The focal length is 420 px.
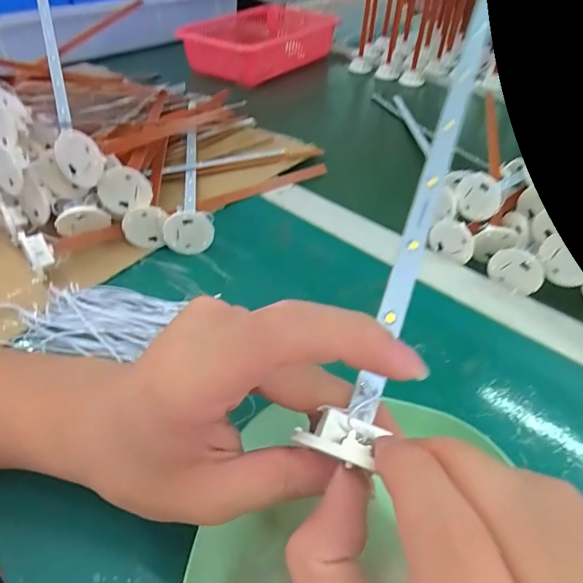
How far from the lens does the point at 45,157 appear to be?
1.059ft

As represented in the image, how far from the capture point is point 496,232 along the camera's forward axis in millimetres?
338

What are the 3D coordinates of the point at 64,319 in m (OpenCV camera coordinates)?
(-0.157, 0.019, 0.294)

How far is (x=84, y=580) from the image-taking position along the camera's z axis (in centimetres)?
19.3

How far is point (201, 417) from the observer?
13.0cm

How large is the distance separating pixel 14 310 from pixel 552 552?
0.332 m

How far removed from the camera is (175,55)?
0.868 metres

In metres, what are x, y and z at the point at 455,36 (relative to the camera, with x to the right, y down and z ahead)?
(0.272, -0.423, 0.704)

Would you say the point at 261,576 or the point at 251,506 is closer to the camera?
the point at 251,506

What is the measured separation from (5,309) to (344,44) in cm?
74.0

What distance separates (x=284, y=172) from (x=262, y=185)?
4.0 cm

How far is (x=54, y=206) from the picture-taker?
13.55 inches

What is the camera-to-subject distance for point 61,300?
30.4cm

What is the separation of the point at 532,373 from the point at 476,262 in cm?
10.9

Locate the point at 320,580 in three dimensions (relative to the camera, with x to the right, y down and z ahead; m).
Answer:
(0.008, 0.078, 0.114)

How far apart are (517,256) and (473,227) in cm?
5.5

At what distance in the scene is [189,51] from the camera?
743 millimetres

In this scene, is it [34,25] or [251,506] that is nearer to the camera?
[251,506]

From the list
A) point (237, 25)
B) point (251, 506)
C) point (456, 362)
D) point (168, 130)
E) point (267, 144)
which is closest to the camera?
point (251, 506)

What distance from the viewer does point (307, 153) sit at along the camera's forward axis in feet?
1.562

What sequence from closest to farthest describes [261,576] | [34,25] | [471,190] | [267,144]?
[261,576] → [471,190] → [267,144] → [34,25]

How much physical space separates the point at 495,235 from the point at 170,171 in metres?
0.301

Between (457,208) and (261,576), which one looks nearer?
(261,576)
